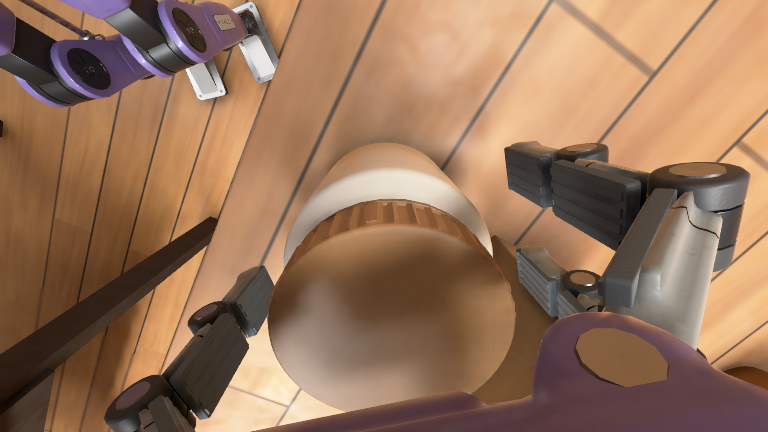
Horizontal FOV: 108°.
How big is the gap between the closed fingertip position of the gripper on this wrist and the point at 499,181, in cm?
10.0

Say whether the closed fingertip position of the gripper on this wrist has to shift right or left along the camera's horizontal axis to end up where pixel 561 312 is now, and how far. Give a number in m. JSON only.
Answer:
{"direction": "right", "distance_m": 0.070}

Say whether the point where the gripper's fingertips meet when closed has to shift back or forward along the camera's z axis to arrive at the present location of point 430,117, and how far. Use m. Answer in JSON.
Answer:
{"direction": "forward", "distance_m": 0.031}

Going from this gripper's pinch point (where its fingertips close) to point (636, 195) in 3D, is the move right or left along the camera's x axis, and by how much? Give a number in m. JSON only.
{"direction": "right", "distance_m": 0.058}

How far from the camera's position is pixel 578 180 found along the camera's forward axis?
0.081 metres

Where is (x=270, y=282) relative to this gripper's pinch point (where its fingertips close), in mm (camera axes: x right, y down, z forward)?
(-62, 17, 2)

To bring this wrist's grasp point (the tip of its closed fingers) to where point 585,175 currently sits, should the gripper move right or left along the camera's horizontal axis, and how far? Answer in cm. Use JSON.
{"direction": "right", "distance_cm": 5.5}

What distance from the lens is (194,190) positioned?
1066 mm

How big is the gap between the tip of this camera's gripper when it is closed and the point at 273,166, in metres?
0.100

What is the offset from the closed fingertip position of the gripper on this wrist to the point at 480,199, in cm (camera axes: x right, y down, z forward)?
(6.6, -3.0, 5.1)

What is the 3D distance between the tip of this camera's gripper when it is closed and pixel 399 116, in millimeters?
86

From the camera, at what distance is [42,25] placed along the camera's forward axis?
2.840ft

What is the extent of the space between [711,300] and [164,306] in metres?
1.663

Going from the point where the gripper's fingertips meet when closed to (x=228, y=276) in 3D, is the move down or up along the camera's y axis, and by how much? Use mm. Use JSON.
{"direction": "down", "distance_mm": 29}

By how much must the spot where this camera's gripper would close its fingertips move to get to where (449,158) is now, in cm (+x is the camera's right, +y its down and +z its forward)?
(4.2, -5.6, 4.0)

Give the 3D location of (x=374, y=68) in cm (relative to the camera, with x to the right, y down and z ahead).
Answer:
(-0.6, -8.7, 16.6)

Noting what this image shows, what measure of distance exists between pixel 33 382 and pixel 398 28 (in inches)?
32.86

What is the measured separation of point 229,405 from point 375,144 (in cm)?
28.8

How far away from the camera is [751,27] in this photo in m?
0.161

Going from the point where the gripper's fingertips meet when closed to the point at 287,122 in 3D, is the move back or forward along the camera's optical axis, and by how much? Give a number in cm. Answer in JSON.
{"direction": "forward", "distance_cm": 3.0}
